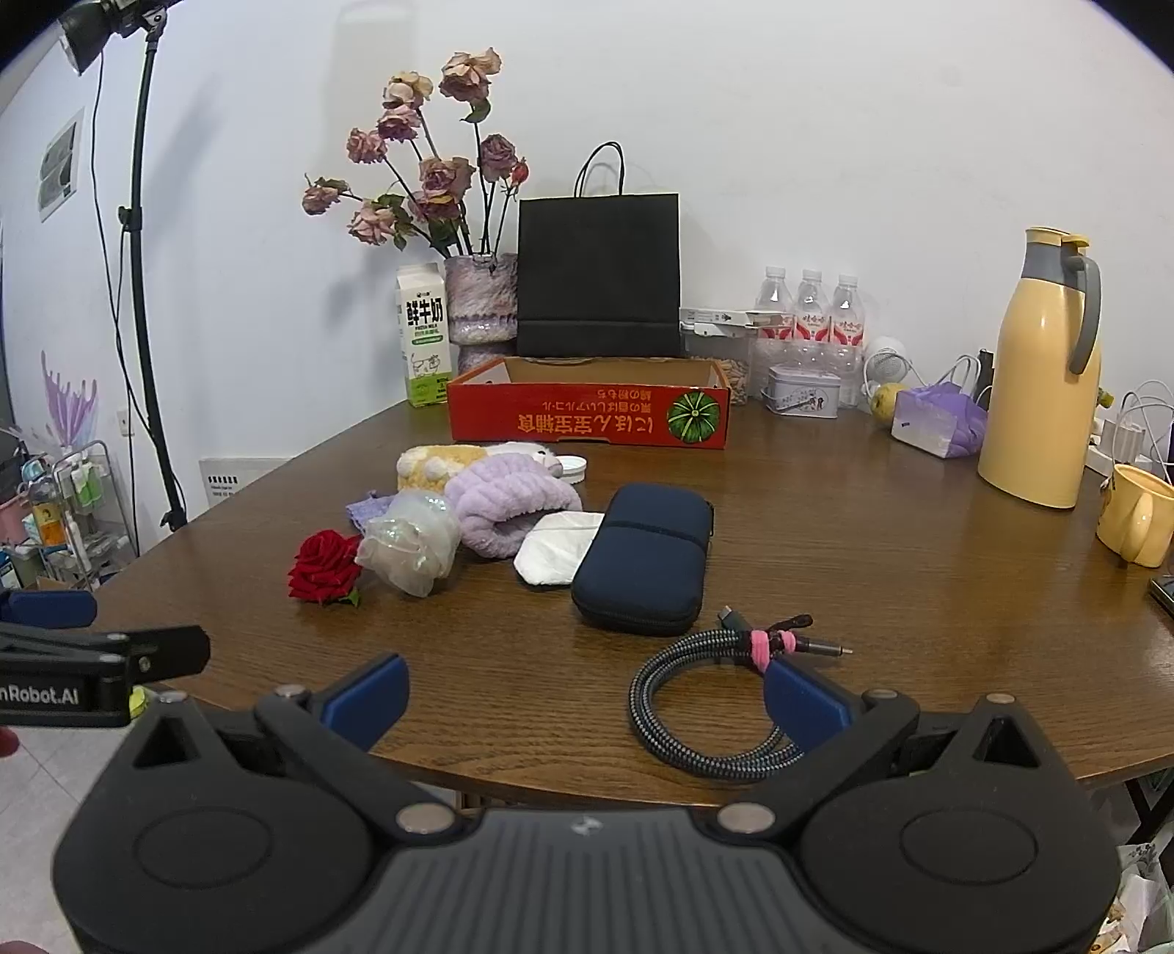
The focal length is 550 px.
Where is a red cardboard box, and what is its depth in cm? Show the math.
Position in the image: (658, 402)
Edge pixels: (447, 396), (729, 404)
Span in pixels = √((729 - 447)² + (404 - 396)²) = 282 px
Physical span ≈ 32.5 cm
Depth = focal length · physical span / span in pixels = 550 · 32.5 / 282 = 63.4 cm
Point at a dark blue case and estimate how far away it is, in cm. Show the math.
Position in the image: (642, 574)
Edge pixels: (589, 549), (705, 568)
Span in pixels = √((705 - 589)² + (568 - 549)²) = 118 px
Physical span ≈ 7.0 cm
Depth = focal length · physical span / span in pixels = 550 · 7.0 / 118 = 32.6 cm
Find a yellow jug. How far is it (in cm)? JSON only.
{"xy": [1045, 382], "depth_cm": 41.5}
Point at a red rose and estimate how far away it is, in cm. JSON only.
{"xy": [323, 574], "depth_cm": 32.1}
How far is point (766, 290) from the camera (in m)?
0.809
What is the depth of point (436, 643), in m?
0.295
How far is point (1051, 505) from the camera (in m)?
0.448
